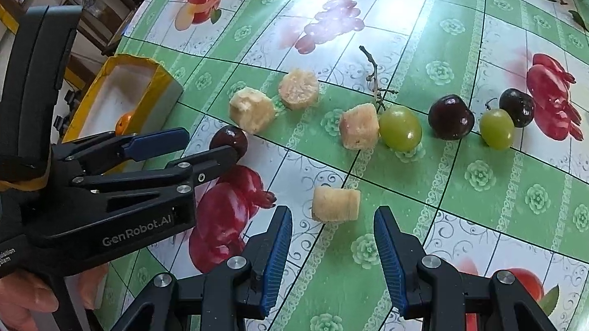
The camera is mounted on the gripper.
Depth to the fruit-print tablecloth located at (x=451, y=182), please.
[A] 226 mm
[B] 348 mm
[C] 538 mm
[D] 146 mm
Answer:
[D]
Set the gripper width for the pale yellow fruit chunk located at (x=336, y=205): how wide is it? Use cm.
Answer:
2.6 cm
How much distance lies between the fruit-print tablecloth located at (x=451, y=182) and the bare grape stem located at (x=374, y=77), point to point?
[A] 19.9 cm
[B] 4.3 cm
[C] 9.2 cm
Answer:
[C]
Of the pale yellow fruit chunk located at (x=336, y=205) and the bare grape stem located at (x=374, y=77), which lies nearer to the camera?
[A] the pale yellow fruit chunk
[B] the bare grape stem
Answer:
[A]
